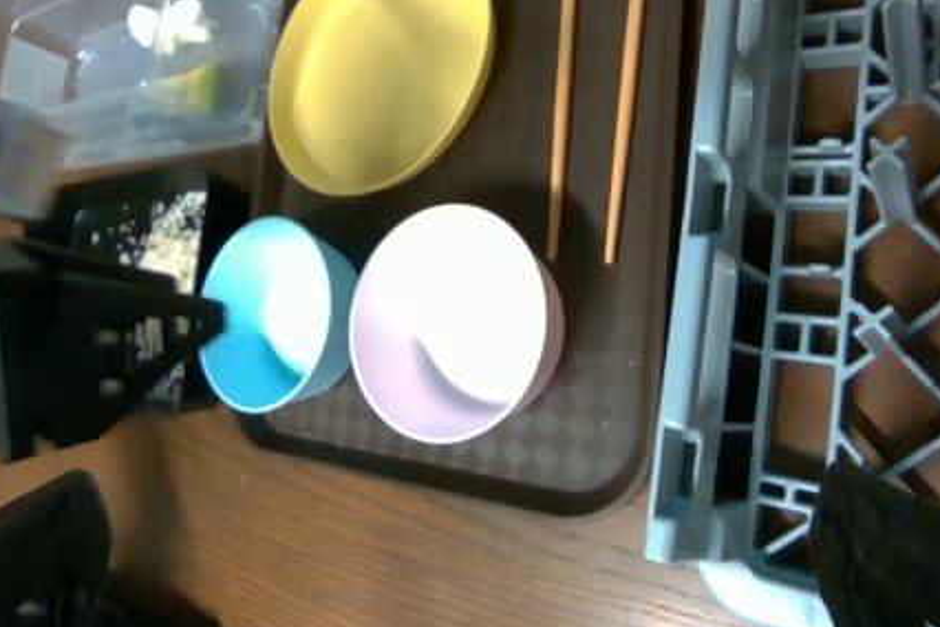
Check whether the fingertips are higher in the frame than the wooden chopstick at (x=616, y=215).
no
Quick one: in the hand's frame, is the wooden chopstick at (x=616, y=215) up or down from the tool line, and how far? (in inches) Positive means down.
2.1
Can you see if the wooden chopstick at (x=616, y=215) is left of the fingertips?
no
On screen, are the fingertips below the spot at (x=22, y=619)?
no
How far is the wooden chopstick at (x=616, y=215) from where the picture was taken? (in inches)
14.2
